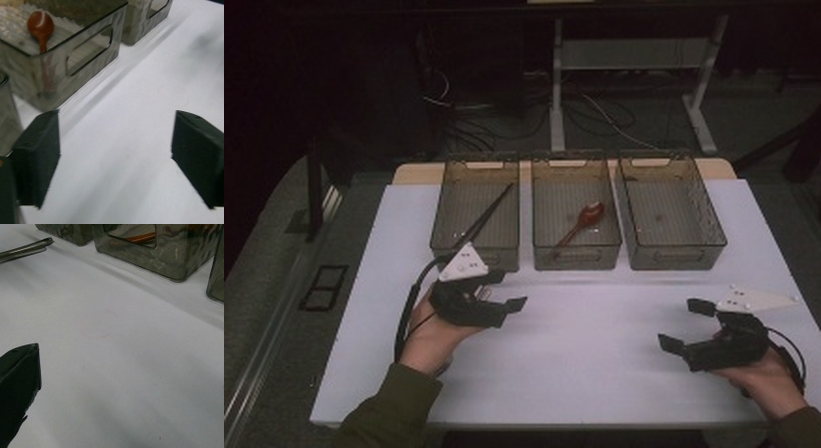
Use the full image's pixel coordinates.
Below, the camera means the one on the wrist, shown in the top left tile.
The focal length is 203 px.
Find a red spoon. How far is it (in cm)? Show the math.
Location: (41, 28)
Endpoints: (32, 36), (53, 24)
Span in the image = sqrt((53 - 32)**2 + (36 - 24)**2) = 24 px
Physical span ~ 3.8 cm
Depth = focal length * physical span / span in the image = 203 * 3.8 / 24 = 32.1 cm
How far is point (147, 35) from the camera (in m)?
0.346
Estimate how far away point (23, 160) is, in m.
0.068
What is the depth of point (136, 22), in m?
0.292
